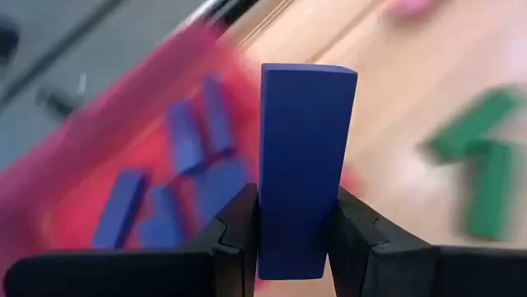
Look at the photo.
**If you stuck a marker halfway between the blue block located at 308,91 and the green block located at 495,170, which side of the marker would the blue block located at 308,91 be on, left or right?
[a] left
[b] right**
a

**If this image were split down the middle into two tiles, which tile would hold the green block located at 495,170, right or left?
[a] left
[b] right**
b

**For a time-of-flight sensor at the lens, would the green block located at 495,170 or the blue block located at 308,91 return its echo later? Choose the green block located at 495,170 or the blue block located at 308,91.
[a] the green block
[b] the blue block**
a

**If a depth map placed the blue-purple block located at 161,230 at the distance where the blue block located at 308,91 really is, would the mapped distance for the blue-purple block located at 161,230 be too high or too low?
[a] too low
[b] too high**
a

**Which way does the blue-purple block located at 161,230 slide in the picture if it's pulled toward the blue block located at 308,91, right or left?
[a] left
[b] right**
b

**Treating the picture as a map oriented with south at the top, which is further south: the green block located at 495,170 or the blue-purple block located at 161,230?
[a] the green block
[b] the blue-purple block**
a

